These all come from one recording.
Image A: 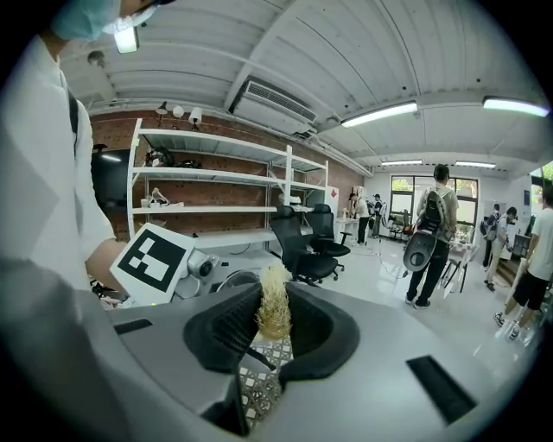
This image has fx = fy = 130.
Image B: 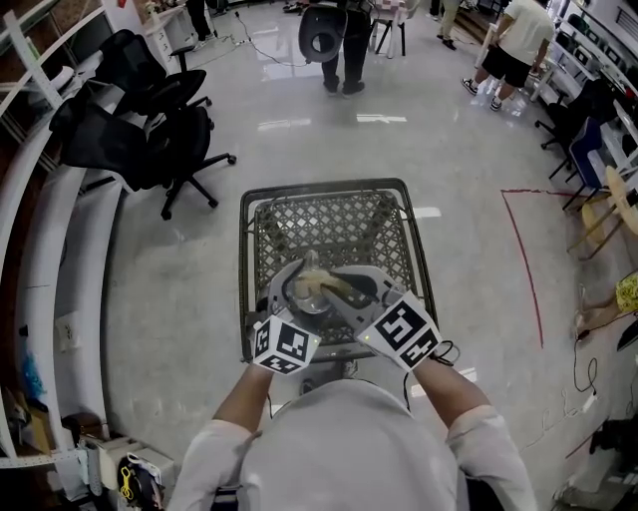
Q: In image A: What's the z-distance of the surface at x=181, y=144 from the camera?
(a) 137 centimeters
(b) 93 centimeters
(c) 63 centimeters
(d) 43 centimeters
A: (a)
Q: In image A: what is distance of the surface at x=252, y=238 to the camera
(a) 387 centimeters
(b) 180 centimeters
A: (b)
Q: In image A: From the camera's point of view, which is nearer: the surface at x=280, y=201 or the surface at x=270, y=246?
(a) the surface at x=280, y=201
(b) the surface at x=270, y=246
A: (a)
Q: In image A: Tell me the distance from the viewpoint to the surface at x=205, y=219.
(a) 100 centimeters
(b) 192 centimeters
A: (b)
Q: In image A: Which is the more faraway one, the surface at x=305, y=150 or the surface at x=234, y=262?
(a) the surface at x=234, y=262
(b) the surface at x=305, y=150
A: (b)
